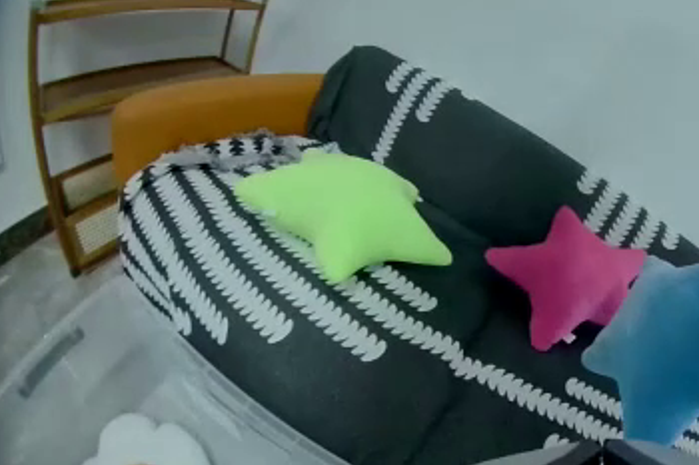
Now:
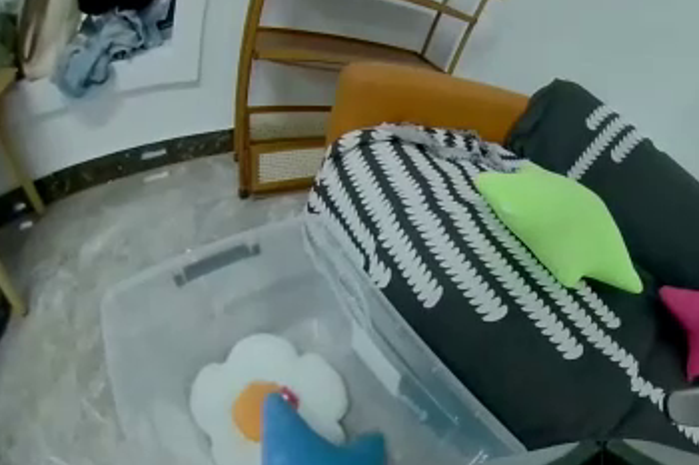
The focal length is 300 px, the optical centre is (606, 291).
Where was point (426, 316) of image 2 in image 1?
[222, 353]
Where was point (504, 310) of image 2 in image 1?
[289, 325]
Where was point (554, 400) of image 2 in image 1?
[357, 411]
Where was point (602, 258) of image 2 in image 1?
[392, 237]
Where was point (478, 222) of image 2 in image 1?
[260, 233]
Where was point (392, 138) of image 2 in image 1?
[171, 168]
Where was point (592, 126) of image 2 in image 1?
[392, 89]
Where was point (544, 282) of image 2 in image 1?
[335, 280]
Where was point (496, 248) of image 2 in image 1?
[279, 257]
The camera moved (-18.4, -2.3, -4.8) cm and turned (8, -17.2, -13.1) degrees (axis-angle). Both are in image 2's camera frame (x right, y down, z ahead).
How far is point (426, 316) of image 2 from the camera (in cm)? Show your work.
In image 1: (222, 353)
Lens distortion: too large to triangulate
Depth by eye ≈ 45.1 cm
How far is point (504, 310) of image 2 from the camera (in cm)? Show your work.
In image 1: (289, 325)
Lens distortion: too large to triangulate
Depth by eye ≈ 48.1 cm
